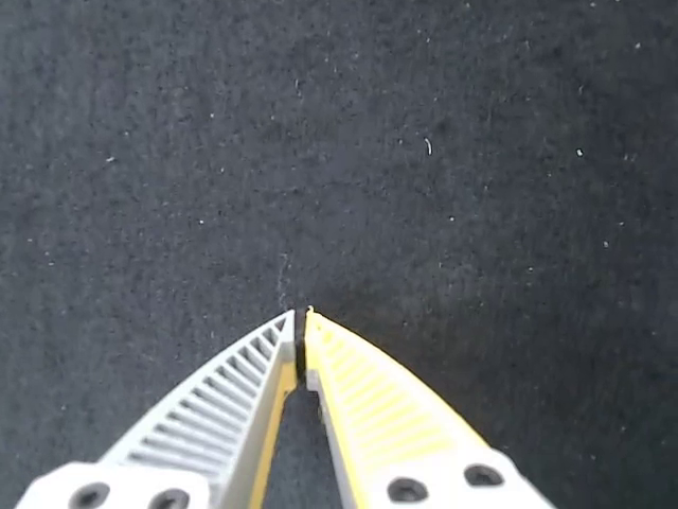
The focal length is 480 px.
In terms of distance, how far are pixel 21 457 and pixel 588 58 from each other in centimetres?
19.8

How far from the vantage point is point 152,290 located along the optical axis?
0.138 meters

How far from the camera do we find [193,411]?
91mm

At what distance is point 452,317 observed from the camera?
0.135 meters

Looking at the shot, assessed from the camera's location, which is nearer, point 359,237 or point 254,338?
point 254,338

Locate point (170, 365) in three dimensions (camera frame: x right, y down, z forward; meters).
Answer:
(-0.044, 0.033, 0.136)

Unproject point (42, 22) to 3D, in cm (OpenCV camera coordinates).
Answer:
(-8.6, -6.8, 14.6)

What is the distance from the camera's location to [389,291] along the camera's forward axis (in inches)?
5.37

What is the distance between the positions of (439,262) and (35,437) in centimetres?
12.3

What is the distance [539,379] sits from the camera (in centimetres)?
13.3

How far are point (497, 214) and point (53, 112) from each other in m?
0.133

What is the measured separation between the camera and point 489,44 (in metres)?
0.143

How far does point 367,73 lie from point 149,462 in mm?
115

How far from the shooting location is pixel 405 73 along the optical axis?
0.142 meters

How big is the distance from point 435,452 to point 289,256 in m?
0.072

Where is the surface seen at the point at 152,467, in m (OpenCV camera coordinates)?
(-0.028, 0.035, 0.077)

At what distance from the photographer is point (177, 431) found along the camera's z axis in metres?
0.085

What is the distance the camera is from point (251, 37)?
0.473ft

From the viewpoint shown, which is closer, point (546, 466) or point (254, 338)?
point (254, 338)

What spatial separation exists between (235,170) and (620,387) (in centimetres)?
12.3
